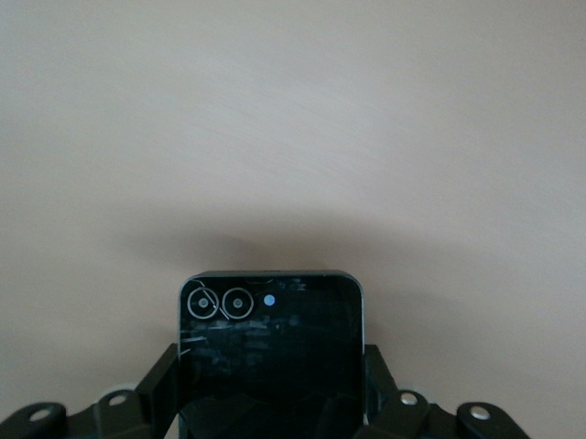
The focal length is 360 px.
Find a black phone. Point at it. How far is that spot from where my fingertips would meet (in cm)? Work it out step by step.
Where the fingertips would meet: at (273, 357), depth ~ 16.4 cm
Black phone: at (271, 340), depth ~ 14.4 cm
Forward = object depth - fingertip depth = 14.4 - 16.4 = -2.0 cm
Right of the fingertips ~ 0.0 cm
Down from the fingertips ~ -1.5 cm
Total distance = sqrt(forward**2 + right**2 + down**2) = sqrt((-2.0)**2 + 0.0**2 + (-1.5)**2) = 2.5 cm
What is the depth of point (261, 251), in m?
0.202
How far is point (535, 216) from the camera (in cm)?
19.8
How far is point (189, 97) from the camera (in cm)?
19.1
